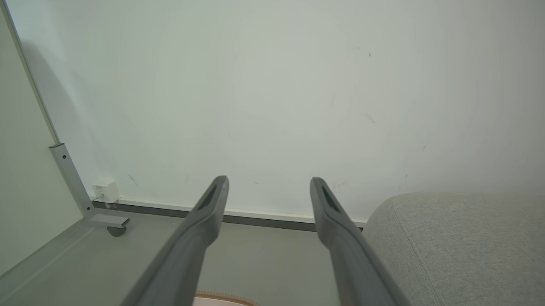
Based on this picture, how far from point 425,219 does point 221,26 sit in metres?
0.65

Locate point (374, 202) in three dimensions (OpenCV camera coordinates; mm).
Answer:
(340, 108, 680)

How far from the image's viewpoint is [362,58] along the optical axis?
20.21 inches

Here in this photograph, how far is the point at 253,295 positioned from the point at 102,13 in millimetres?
951

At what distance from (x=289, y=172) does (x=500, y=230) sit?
508mm

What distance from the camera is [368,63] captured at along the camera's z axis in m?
0.52

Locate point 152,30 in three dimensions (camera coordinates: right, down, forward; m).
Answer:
(-0.349, -0.408, 0.589)

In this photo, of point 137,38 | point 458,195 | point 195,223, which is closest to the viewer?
point 195,223

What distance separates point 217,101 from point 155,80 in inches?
8.61

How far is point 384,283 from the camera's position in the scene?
57mm

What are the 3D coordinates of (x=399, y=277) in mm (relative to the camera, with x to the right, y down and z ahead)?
(185, 157, 292)

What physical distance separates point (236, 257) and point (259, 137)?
41.3 cm

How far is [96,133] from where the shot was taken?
0.80 meters

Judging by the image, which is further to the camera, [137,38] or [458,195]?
[137,38]

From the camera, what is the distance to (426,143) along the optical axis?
567mm

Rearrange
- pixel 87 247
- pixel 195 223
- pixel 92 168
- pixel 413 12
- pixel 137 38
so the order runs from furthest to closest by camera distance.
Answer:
pixel 92 168
pixel 87 247
pixel 137 38
pixel 413 12
pixel 195 223

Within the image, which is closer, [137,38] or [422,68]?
[422,68]

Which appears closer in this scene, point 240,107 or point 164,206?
point 240,107

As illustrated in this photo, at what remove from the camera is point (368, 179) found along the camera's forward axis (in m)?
0.65

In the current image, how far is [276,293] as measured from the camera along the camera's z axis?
0.58 m

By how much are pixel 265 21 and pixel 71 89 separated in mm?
760

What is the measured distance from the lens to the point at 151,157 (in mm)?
792

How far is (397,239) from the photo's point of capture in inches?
13.09
